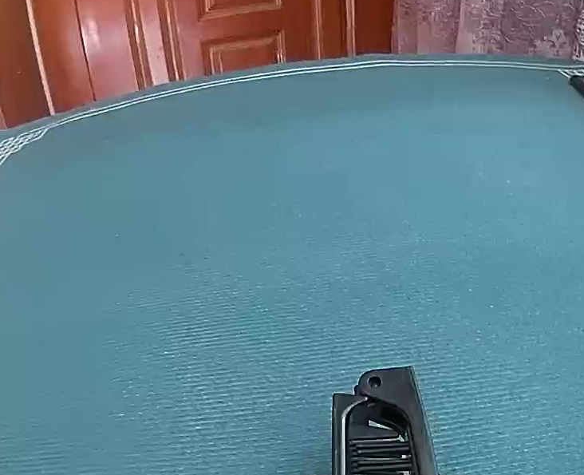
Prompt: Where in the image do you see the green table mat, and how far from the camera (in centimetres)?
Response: (237, 263), 23.2 cm

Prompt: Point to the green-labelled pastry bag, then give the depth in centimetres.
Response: not in view

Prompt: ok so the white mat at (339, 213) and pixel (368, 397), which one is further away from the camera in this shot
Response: white mat not found

